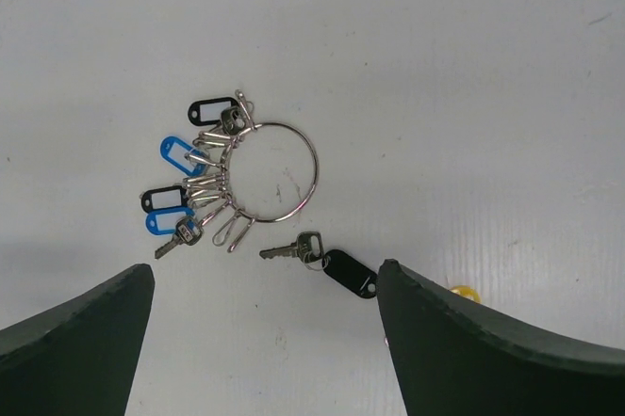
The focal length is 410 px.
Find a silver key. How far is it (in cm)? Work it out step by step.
Pixel: (188, 233)
Edges: (161, 257), (197, 221)
Apparent span = √((197 − 161)² + (257 − 221)²) = 51 px
Actual span ≈ 4.7 cm
Depth = focal length × actual span / apparent span = 410 × 4.7 / 51 = 37.8 cm
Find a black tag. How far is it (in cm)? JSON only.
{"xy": [356, 278], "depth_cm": 30.5}
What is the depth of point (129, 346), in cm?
12.3
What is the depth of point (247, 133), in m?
0.342
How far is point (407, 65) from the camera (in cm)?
30.4
